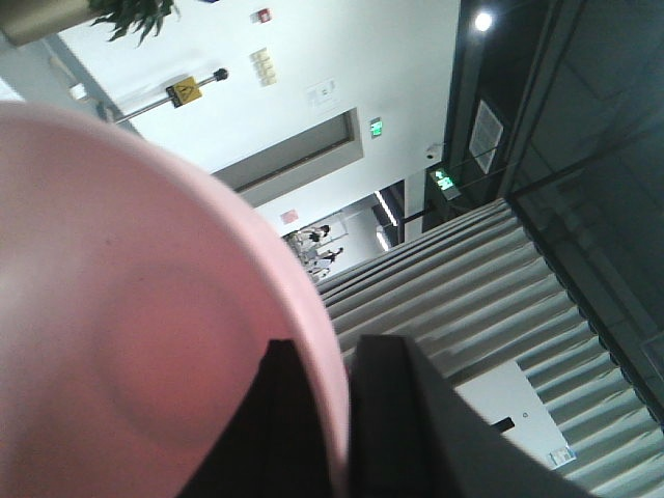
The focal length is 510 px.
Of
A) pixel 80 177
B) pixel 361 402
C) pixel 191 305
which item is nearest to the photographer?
pixel 361 402

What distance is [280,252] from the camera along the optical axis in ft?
0.339

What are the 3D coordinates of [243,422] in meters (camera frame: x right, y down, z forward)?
(-0.015, 0.030, 0.084)

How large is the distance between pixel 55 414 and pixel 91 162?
0.079 m

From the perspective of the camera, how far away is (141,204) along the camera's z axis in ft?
0.431

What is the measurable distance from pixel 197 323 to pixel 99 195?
45mm

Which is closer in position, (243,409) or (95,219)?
(243,409)

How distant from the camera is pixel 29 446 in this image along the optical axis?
145 millimetres

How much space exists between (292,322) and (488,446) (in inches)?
1.41

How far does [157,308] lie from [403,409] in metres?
0.089

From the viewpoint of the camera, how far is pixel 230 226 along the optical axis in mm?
92

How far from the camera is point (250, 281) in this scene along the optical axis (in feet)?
0.464

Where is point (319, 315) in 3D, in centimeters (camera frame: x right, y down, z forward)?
(-0.3, 1.5, 10.1)

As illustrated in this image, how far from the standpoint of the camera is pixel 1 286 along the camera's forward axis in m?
0.140

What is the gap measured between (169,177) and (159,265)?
0.193 ft

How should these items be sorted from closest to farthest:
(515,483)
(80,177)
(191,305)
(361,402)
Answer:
(515,483) < (361,402) < (80,177) < (191,305)

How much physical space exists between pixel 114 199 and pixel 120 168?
0.012 m

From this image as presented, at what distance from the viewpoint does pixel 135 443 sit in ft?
0.498

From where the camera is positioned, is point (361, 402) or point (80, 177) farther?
point (80, 177)

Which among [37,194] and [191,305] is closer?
[37,194]

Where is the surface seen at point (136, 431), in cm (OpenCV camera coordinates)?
(-5.9, 5.7, 15.3)

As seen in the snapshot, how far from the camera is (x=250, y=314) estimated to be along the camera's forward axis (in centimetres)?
14.6

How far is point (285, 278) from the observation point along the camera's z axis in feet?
0.304
